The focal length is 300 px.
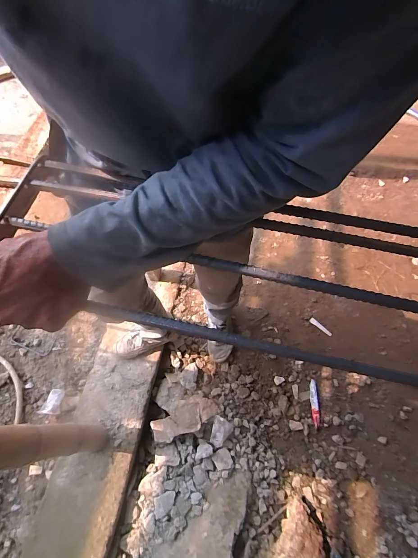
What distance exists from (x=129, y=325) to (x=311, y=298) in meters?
0.772

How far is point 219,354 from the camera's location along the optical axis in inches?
45.59

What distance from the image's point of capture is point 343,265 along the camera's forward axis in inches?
54.17

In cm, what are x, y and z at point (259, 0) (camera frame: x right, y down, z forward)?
(2.5, -13.9, 15.0)

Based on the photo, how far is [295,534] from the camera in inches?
35.38

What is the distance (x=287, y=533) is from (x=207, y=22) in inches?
47.56

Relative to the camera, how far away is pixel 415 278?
50.02 inches

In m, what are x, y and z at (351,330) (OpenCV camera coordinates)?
(0.583, 0.209, 1.223)

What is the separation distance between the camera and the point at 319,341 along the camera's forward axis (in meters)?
1.219

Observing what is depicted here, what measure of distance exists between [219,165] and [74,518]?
1.143 m

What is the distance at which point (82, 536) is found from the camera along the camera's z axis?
90.3 cm

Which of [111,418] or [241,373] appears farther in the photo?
[241,373]

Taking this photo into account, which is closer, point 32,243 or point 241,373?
point 32,243

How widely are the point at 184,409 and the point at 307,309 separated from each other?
0.649 metres

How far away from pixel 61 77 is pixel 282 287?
1217 mm

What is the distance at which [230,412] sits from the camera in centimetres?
111.3

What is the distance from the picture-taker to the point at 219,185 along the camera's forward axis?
26.8 centimetres

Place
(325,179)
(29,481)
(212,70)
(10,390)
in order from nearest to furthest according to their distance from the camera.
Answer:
(212,70), (325,179), (29,481), (10,390)

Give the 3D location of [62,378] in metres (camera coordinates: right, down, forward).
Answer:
(-0.561, 0.382, 1.144)

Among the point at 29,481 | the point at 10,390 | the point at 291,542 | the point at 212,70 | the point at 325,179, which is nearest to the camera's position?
the point at 212,70

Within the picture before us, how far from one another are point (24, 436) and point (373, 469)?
1037 millimetres

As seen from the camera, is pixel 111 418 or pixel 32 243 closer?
pixel 32 243

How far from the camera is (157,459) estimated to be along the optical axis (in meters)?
1.046
